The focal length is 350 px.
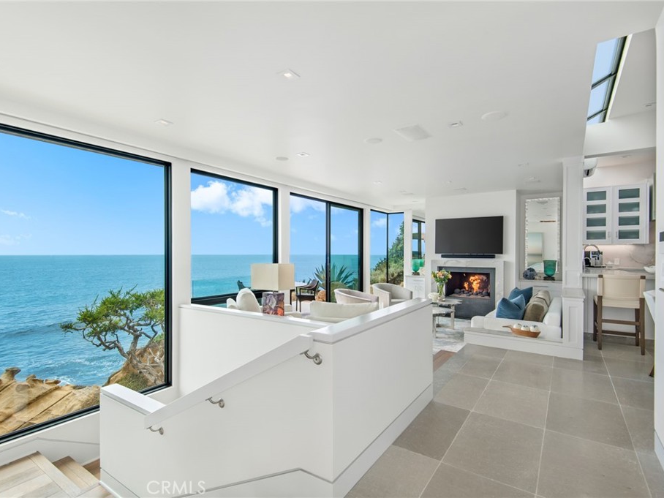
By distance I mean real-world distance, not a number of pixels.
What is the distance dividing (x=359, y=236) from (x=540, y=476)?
680 cm

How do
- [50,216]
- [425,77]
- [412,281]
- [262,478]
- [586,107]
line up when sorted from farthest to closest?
[412,281], [50,216], [586,107], [425,77], [262,478]

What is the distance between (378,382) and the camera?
210 cm

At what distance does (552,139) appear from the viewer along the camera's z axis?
3782 mm

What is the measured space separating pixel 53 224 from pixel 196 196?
1636mm

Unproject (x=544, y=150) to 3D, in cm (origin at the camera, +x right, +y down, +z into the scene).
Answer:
(254, -118, 420)

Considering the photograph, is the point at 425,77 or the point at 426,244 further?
the point at 426,244

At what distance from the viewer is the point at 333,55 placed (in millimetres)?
2132

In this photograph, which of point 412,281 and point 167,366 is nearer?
point 167,366

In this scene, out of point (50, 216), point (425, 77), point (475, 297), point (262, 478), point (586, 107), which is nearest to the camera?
point (262, 478)

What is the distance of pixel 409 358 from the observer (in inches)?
100

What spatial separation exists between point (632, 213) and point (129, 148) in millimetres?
7132

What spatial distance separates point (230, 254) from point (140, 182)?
9.29 feet

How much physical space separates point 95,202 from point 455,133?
454 centimetres

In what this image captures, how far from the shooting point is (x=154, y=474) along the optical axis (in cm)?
229

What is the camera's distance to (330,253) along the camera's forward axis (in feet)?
24.9

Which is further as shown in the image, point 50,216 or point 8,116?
point 50,216

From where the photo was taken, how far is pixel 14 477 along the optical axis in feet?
8.41

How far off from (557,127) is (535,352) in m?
2.69

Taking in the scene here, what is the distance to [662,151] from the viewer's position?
6.29 feet

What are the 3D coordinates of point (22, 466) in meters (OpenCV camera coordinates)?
(-2.47, 1.74, 2.70)

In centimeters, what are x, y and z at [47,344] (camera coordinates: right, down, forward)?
(-280, 94, 333)

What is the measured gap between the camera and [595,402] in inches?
116
